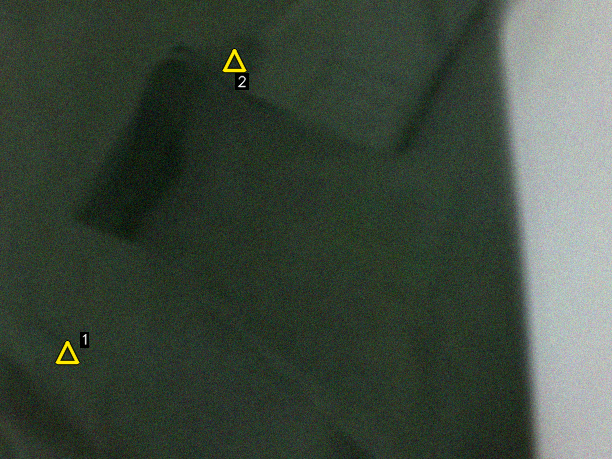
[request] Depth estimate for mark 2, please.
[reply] Roughly 289 mm.
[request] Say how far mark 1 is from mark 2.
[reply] Roughly 140 mm.
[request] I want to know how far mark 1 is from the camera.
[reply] Roughly 320 mm.
